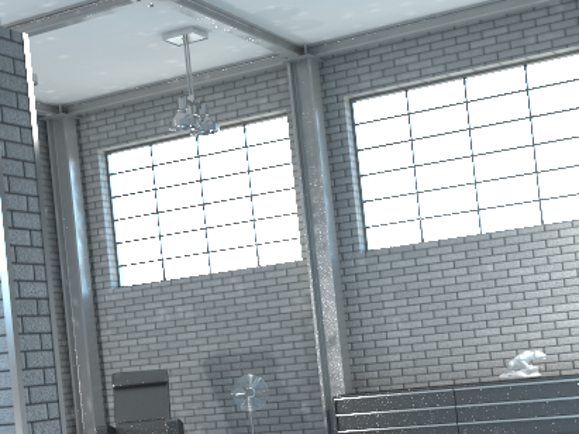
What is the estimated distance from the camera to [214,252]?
12.9m

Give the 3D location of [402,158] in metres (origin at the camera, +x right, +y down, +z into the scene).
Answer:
(1.05, -0.54, 12.21)

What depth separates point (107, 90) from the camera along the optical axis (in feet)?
42.4

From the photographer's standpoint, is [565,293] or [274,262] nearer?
[565,293]

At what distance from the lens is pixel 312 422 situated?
39.9 feet

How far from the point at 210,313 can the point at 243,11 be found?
332 centimetres

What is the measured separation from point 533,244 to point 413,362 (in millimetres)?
1516

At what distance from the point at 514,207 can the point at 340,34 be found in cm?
225

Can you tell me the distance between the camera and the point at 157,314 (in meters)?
12.9

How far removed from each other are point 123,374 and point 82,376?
140cm

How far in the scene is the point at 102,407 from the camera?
42.6ft

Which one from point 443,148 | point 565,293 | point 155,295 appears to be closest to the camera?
point 565,293

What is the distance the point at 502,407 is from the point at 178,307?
3591 millimetres

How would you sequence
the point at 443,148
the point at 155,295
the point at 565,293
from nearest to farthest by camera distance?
1. the point at 565,293
2. the point at 443,148
3. the point at 155,295

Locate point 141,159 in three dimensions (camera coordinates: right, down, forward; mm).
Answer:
(-1575, -612, 13371)

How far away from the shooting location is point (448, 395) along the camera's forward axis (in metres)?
11.1

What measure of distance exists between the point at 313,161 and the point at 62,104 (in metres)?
2.95

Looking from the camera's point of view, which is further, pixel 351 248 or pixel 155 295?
pixel 155 295

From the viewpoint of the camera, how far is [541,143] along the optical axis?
11.7 meters

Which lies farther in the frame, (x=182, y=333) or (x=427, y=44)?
(x=182, y=333)

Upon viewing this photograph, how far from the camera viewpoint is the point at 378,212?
12.3 m

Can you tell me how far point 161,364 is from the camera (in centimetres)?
1289

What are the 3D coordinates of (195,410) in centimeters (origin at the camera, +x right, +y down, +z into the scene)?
(-95, 198, 1269)
